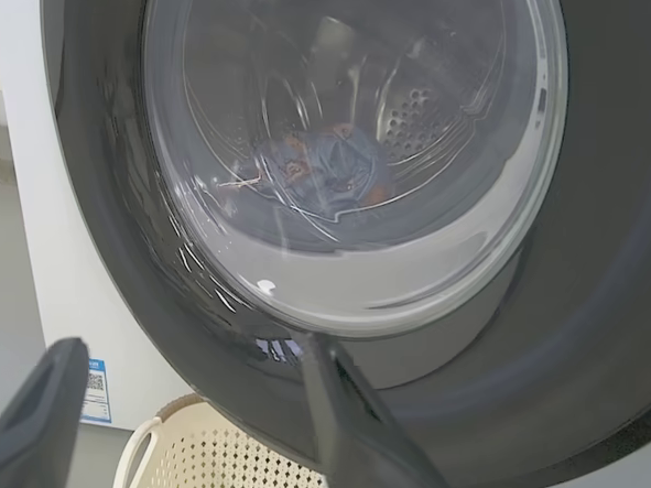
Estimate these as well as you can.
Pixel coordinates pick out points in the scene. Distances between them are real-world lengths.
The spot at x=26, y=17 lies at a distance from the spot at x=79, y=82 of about 77 mm.
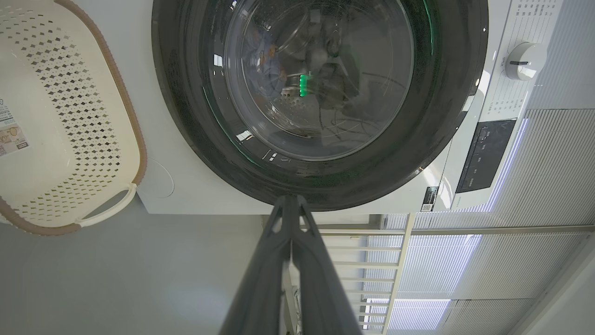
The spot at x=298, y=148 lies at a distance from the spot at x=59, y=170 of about 410 mm.
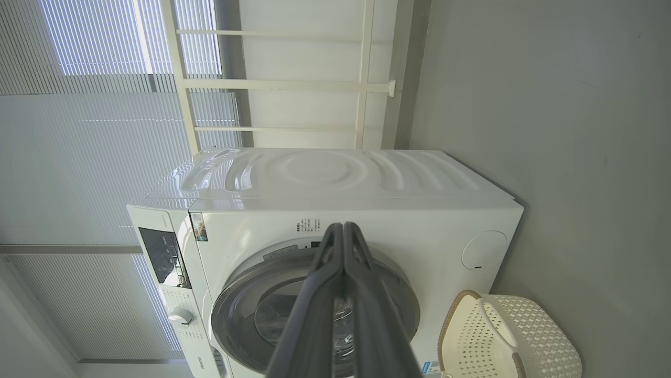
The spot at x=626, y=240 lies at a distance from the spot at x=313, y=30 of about 1145 mm.
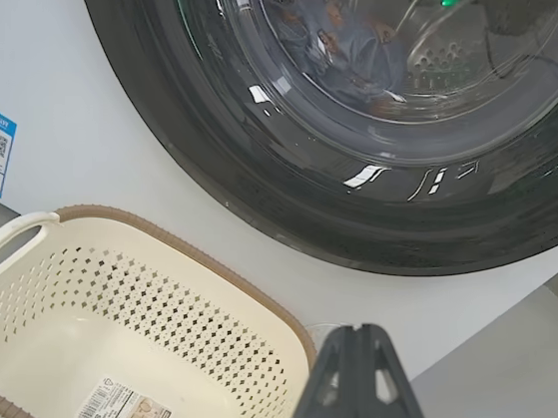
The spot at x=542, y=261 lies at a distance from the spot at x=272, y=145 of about 278 mm.
